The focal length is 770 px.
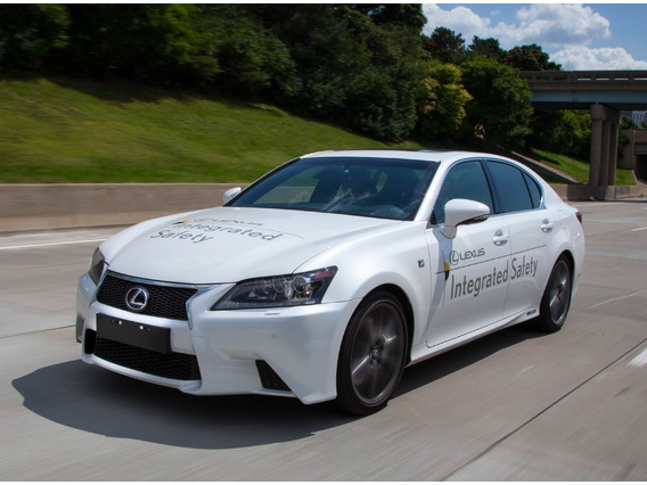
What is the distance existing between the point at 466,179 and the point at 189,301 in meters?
2.68

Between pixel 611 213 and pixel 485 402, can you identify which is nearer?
pixel 485 402

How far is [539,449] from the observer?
4.17 m

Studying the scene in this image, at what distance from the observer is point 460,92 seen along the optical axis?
5243 cm

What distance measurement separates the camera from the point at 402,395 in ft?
16.4

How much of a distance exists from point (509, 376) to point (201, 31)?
1234 inches

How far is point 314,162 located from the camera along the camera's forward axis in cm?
617

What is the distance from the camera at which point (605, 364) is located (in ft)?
19.8

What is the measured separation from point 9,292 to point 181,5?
24923 millimetres

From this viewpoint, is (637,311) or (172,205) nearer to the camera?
(637,311)

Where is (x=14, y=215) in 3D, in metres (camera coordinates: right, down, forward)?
(-5.38, -0.47, 13.40)

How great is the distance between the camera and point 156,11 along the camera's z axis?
1171 inches

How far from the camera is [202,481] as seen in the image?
3561mm

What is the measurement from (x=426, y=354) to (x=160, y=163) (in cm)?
1785

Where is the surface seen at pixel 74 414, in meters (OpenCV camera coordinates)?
(-1.41, 0.97, 4.35)

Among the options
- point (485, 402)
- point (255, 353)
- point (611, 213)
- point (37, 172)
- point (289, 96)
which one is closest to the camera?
point (255, 353)

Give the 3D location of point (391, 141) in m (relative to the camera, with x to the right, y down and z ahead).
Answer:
(3.96, -5.88, 44.86)

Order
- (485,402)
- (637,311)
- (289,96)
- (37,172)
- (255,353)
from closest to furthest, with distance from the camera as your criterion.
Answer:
(255,353) → (485,402) → (637,311) → (37,172) → (289,96)

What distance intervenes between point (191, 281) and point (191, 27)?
30824 millimetres

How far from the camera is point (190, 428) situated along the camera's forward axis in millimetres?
4199

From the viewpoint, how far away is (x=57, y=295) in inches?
316

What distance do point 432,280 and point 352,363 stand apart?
912 mm

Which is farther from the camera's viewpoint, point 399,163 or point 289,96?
point 289,96
